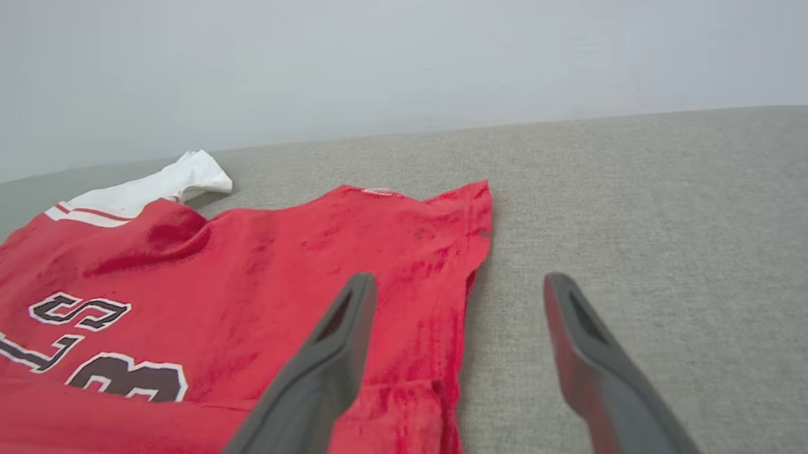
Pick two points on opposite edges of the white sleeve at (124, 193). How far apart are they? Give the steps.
Physical span ≈ 15.3 cm
Endpoints: (47, 214), (221, 169)
Apparent span = √((221 - 47)² + (214 - 169)²) = 180 px
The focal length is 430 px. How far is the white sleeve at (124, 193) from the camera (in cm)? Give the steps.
Depth = focal length · physical span / apparent span = 430 · 15.3 / 180 = 36.5 cm
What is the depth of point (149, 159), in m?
0.685
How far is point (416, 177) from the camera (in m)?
0.336
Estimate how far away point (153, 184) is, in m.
0.373
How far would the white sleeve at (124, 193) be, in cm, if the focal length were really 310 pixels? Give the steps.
Depth = focal length · physical span / apparent span = 310 · 15.3 / 180 = 26.4 cm
